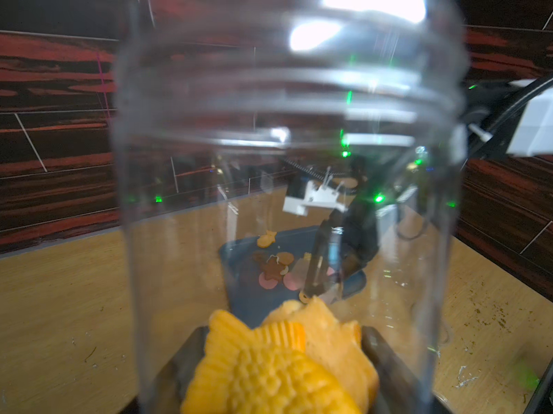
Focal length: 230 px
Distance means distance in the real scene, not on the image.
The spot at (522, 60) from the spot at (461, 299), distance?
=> ~538mm.
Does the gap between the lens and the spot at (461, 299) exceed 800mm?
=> No.
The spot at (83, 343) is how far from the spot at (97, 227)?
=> ~273mm.
